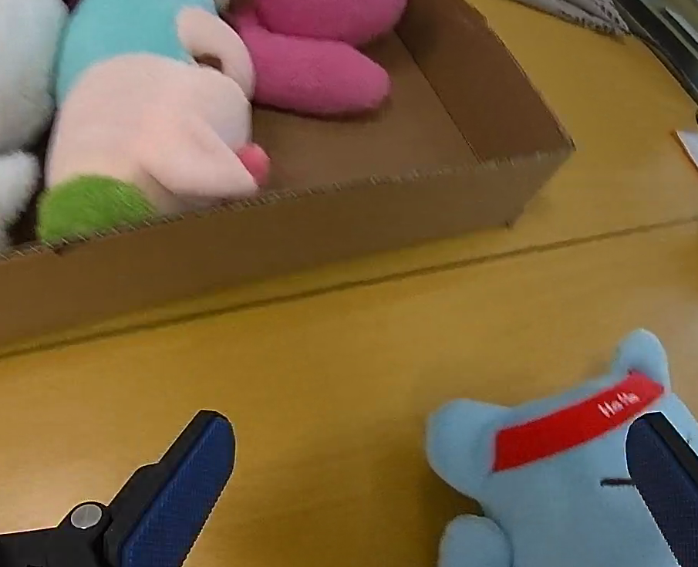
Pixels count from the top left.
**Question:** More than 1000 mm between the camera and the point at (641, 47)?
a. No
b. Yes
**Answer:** a

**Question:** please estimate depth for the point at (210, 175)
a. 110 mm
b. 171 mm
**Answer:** b

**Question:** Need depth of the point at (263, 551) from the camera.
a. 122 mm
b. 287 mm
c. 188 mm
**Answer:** c

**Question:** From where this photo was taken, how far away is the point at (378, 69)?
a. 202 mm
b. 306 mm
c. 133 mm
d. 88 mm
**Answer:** b

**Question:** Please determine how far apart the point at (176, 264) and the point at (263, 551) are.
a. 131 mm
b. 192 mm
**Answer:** a

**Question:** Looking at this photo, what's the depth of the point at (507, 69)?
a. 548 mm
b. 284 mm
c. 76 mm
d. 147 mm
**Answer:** b

